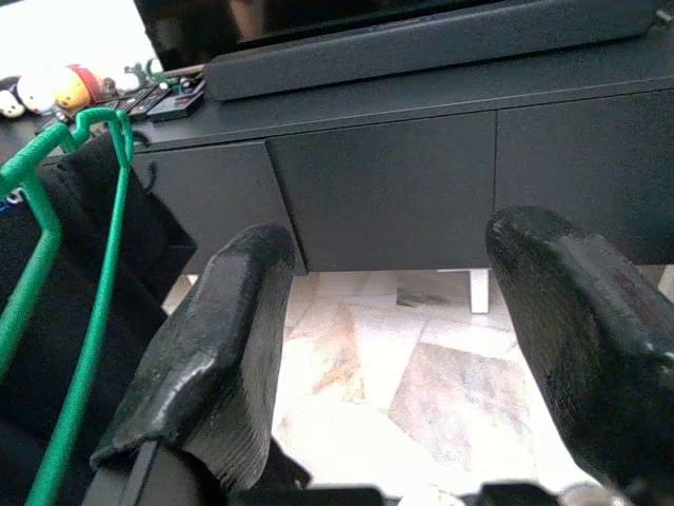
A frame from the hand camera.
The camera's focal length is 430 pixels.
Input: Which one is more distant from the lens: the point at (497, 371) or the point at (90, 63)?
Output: That's the point at (90, 63).
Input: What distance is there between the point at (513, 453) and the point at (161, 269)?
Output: Roughly 24 inches.
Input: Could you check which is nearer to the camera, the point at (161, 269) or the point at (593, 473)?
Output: Pretty sure it's the point at (593, 473).
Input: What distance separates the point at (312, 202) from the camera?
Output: Roughly 28 inches.
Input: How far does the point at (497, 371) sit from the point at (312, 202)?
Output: Around 18 inches, point to point.
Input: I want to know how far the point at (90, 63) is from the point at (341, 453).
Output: Around 43 inches, point to point.
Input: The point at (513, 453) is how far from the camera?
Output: Approximately 26 inches.
